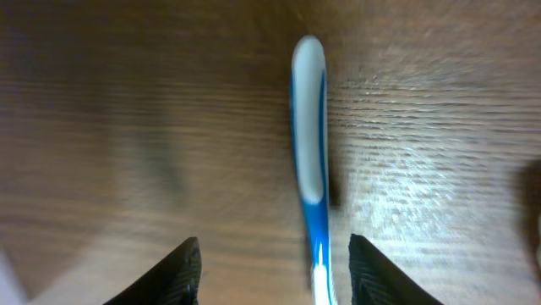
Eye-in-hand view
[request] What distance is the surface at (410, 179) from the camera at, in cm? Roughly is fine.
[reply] 10 cm.
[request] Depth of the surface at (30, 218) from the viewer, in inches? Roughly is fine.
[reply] 5 in.
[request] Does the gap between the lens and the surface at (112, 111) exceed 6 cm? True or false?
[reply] True.
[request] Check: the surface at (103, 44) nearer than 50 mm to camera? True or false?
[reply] False.
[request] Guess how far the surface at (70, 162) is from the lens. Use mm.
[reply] 111 mm.
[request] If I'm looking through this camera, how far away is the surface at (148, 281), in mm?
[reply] 64 mm.
